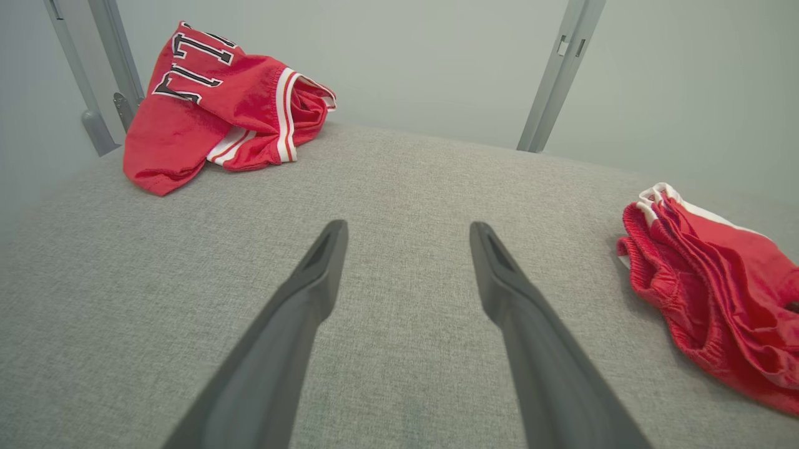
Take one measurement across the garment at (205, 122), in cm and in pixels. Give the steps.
Physical size ≈ 17.0 cm
Edge pixels: (146, 97), (295, 160)
Size in pixels = sqrt((295 - 146)^2 + (160 - 97)^2) = 162 px
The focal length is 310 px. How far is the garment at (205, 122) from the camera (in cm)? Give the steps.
Depth = focal length * physical size / size in pixels = 310 * 17.0 / 162 = 32.5 cm
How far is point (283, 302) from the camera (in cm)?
6.9
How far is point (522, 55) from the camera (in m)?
0.641
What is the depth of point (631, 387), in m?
0.175
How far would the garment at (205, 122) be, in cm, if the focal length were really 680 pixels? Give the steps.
Depth = focal length * physical size / size in pixels = 680 * 17.0 / 162 = 71.4 cm
